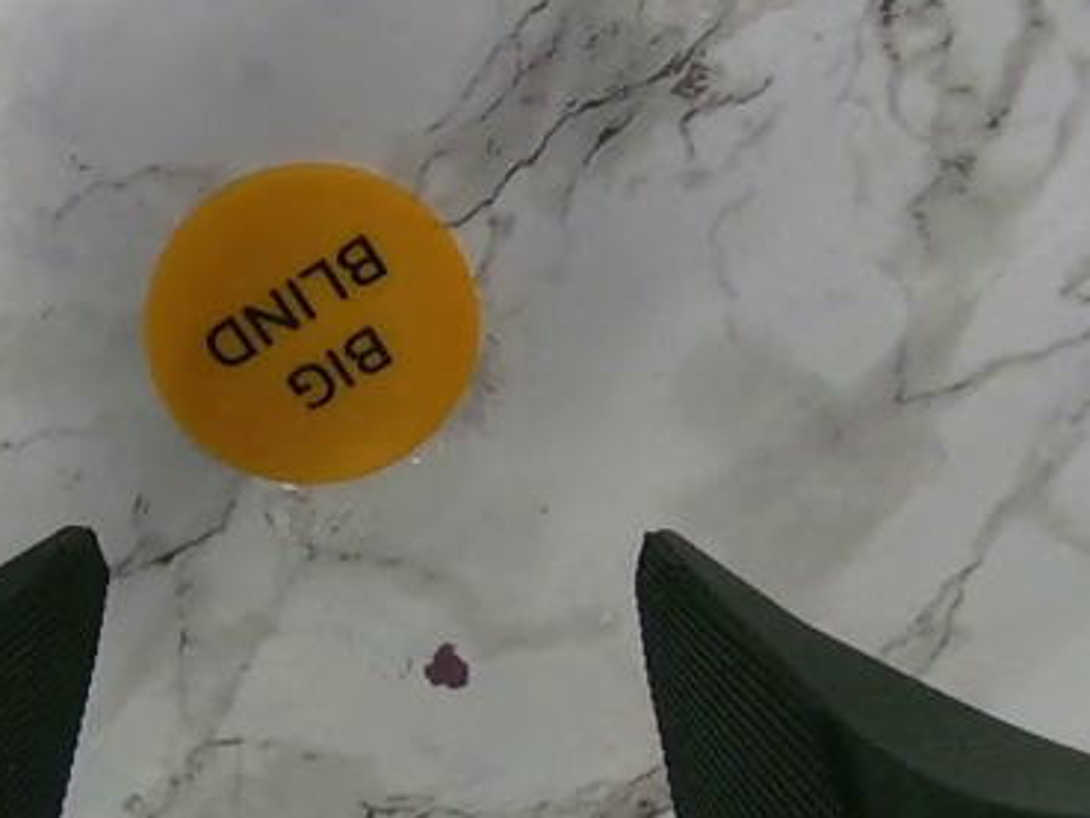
[INFO] the yellow BIG BLIND token est. width: 48 millimetres
[INFO] the yellow BIG BLIND token z distance from camera: 169 millimetres
